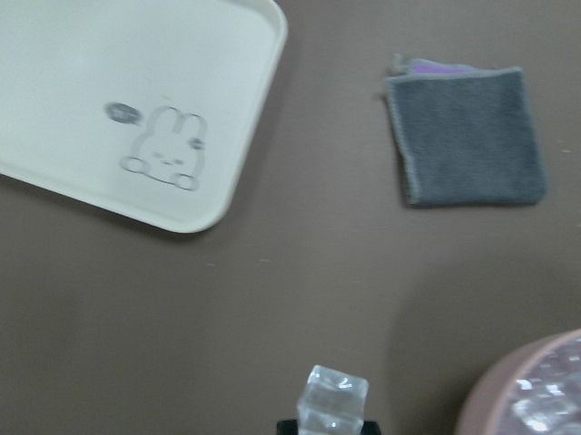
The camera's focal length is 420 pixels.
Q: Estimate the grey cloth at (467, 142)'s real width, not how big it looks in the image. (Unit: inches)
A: 4.8
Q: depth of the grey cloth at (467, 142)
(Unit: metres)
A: 0.359
